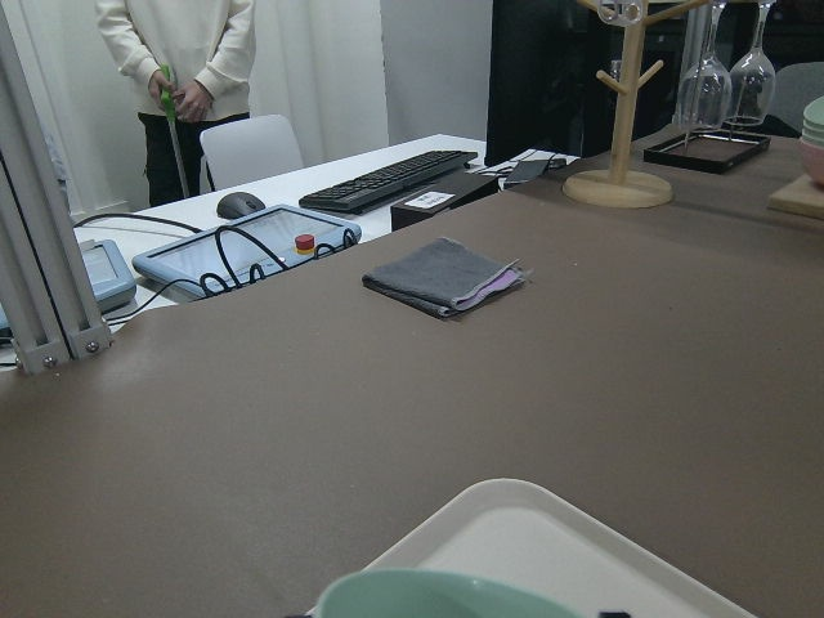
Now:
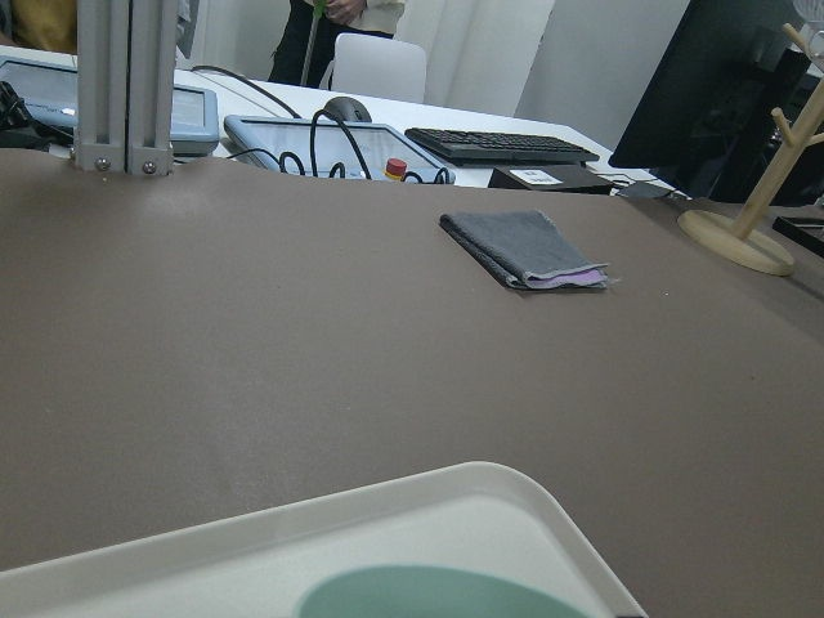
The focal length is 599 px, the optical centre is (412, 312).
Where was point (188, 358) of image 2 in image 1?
[201, 503]
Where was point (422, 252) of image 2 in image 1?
[359, 318]
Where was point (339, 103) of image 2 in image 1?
[229, 201]
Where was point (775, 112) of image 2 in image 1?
[600, 75]
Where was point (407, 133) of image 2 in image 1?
[301, 203]
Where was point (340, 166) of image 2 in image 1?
[256, 267]
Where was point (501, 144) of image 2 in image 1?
[388, 179]
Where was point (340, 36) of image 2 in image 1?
[202, 135]
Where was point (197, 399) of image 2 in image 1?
[225, 535]
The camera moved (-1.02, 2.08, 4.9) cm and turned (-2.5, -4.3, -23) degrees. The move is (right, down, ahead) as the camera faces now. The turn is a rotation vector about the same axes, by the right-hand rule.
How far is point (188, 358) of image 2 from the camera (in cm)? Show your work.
Match in image 1: (201, 503)
Lens distortion: small
With the camera's turn undone = (201, 503) rotated by (2.5, 4.3, 23) degrees = (201, 386)
Parallax in y = 386 - 358 = 28 px
Pixels from centre = 386 - 312 = 74 px
Depth = (focal length · move down - pixels from centre · move ahead) / parallax = (599 · 2.08 - 74 · 4.9) / 28 = (1245.92 - 362.6) / 28 = 883.32 / 28 = 31.5 cm
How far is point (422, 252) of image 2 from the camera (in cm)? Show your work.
Match in image 1: (359, 318)
Lens distortion: small
With the camera's turn undone = (359, 318) rotated by (2.5, 4.3, 23) degrees = (410, 280)
Parallax in y = 280 - 252 = 28 px
Pixels from centre = 280 - 312 = -32 px
Depth = (focal length · move down - pixels from centre · move ahead) / parallax = (599 · 2.08 - (-32) · 4.9) / 28 = (1245.92 - (-156.8)) / 28 = 1402.72 / 28 = 50.1 cm
